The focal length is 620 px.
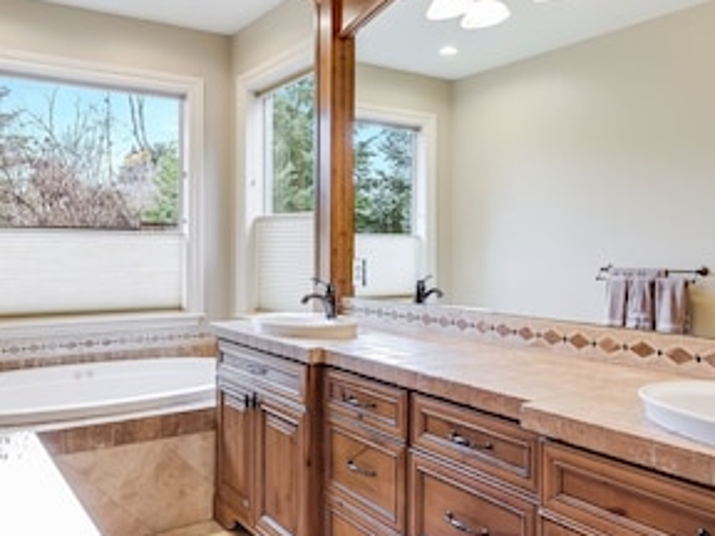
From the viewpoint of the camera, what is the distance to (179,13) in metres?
3.61

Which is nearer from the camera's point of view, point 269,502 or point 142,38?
point 269,502

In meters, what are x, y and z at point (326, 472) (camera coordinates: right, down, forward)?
(-0.12, 0.71, 2.20)

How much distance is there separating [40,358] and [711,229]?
10.5 feet

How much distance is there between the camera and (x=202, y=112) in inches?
154

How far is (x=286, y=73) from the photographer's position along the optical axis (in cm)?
347

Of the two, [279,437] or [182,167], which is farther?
[182,167]

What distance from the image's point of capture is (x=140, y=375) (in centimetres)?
365

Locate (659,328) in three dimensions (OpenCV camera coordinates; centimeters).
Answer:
(83, 16, 180)

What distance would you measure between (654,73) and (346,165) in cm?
140

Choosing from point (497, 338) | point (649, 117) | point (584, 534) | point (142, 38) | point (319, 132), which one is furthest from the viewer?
point (142, 38)

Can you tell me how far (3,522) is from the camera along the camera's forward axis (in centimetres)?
129

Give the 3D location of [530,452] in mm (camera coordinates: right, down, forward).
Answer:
(388, 419, 1478)

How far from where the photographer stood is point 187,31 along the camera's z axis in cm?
384

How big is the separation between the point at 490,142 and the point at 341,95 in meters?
0.91

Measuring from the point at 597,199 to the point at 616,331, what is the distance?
397mm

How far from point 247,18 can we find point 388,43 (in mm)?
1454

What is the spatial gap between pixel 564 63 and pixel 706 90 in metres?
0.45

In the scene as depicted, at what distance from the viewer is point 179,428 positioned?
2.80 metres

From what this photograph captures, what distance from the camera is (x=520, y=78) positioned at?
213cm

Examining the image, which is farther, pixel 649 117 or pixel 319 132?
pixel 319 132

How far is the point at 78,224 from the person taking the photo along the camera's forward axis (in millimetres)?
3656

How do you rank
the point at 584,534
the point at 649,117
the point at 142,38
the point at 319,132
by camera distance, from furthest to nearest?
the point at 142,38 → the point at 319,132 → the point at 649,117 → the point at 584,534
